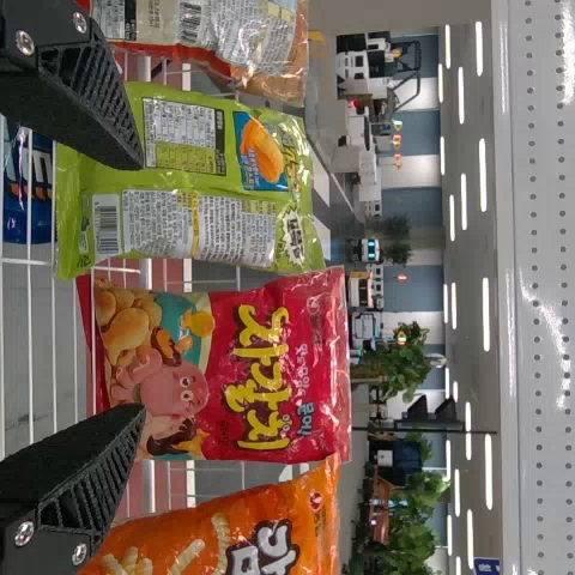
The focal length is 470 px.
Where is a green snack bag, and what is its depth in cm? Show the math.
Location: (221, 192)
Edge pixels: (58, 181), (312, 175)
Apparent size = √((312 − 58)² + (181 − 175)²) = 254 px
Physical size ≈ 22.0 cm
Depth = focal length × physical size / apparent size = 470 × 22.0 / 254 = 40.7 cm
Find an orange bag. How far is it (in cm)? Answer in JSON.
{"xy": [271, 530], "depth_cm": 38.4}
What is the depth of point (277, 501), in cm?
39.3
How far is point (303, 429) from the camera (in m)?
0.403
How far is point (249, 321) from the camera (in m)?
0.386
